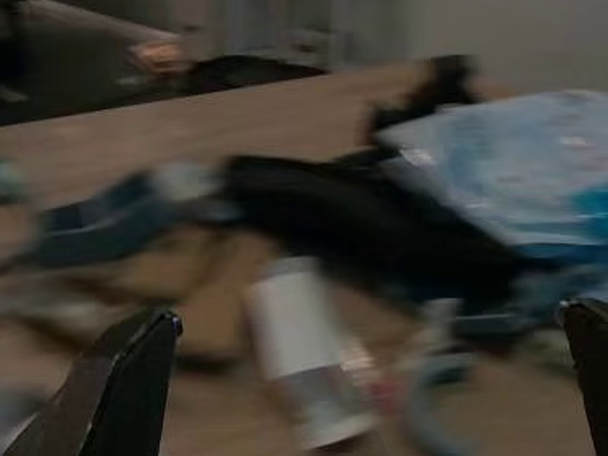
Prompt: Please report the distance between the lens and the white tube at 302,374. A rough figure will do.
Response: 0.30 m

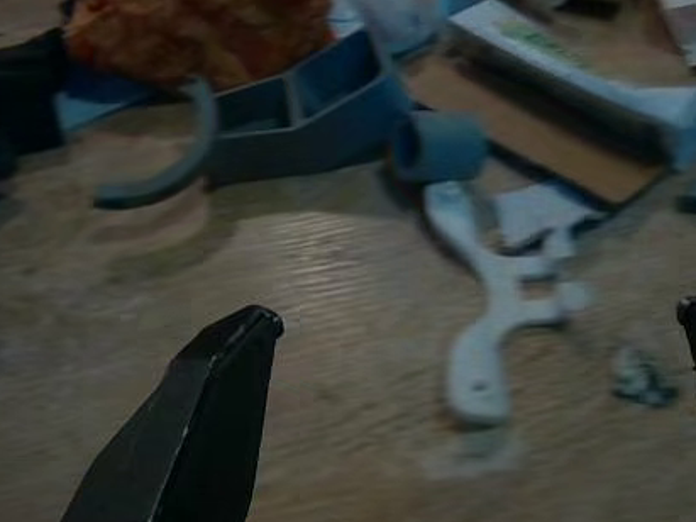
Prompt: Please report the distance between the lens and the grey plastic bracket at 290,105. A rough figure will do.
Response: 0.32 m

